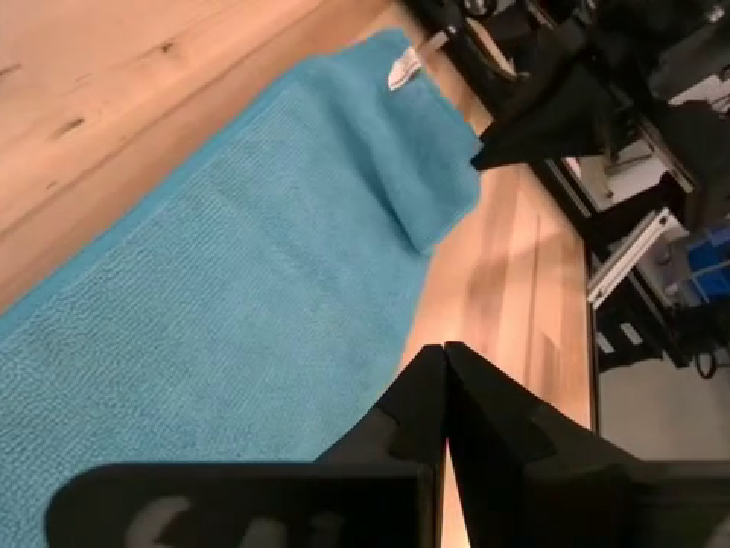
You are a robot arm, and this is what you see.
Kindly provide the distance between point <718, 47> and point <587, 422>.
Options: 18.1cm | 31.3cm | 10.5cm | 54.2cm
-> 31.3cm
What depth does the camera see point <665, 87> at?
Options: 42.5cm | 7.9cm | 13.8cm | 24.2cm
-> 24.2cm
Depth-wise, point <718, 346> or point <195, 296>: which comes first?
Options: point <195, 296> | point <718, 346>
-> point <195, 296>
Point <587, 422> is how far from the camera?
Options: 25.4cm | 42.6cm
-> 42.6cm
